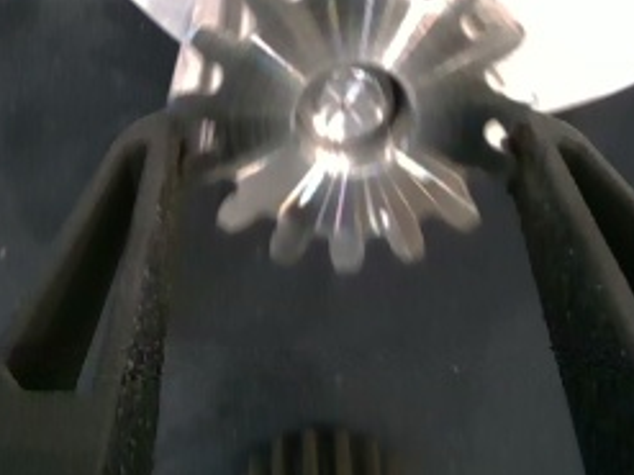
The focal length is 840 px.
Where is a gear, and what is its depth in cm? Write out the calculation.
Position in the image: (350, 39)
Edge pixels: (189, 48), (491, 120)
Size in pixels = √((491 − 189)² + (120 − 48)²) = 310 px
True size ≈ 4.4 cm
Distance from the camera = focal length × true size / size in pixels = 840 × 4.4 / 310 = 11.9 cm
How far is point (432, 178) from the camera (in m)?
0.12
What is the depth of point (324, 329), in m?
0.19
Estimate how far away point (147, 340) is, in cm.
8.9
